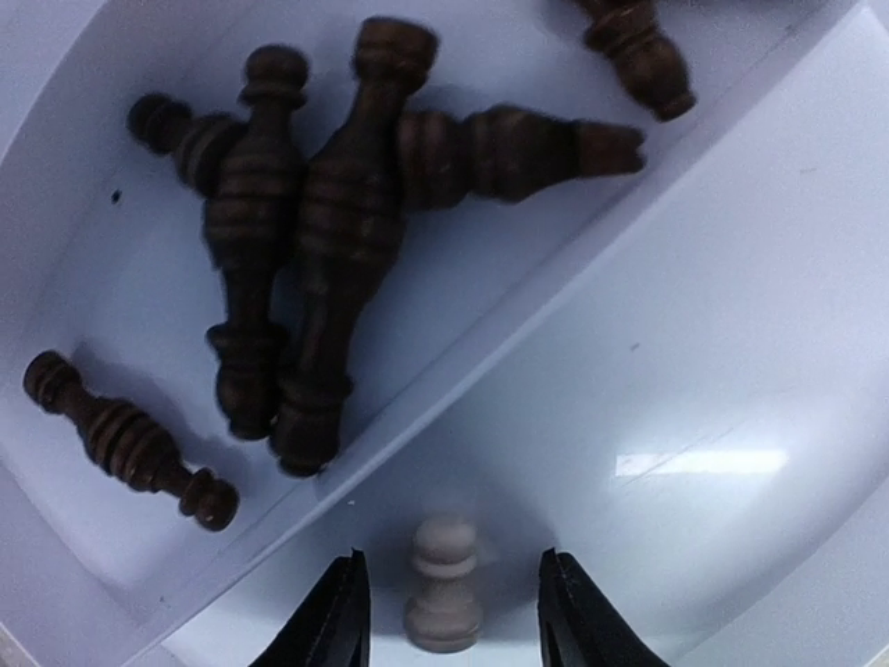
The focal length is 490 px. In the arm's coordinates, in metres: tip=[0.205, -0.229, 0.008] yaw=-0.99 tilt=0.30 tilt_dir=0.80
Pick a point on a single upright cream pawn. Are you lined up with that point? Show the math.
Single upright cream pawn: at (445, 602)
Spot straight below the gripper: (452, 576)
Offset right in the picture ≈ -0.002 m
Offset up in the picture ≈ -0.006 m
Picture right, in the arm's axes = (cos(yaw), sin(yaw)) = (cos(-0.99), sin(-0.99)) = (0.549, -0.836)
Picture up, in the arm's axes = (-sin(yaw), cos(yaw)) = (0.836, 0.549)
Move = offset right × picture right + offset up × picture up = -0.002 × (0.549, -0.836) + (-0.006) × (0.836, 0.549) = (-0.006, -0.002) m
New position = tip + move = (0.205, -0.229) + (-0.006, -0.002) = (0.199, -0.231) m
Length of the move = √((-0.006)² + (-0.002)²) = 0.006 m
Lined up (within 0.02 m)? 0.006 < 0.02, so yes
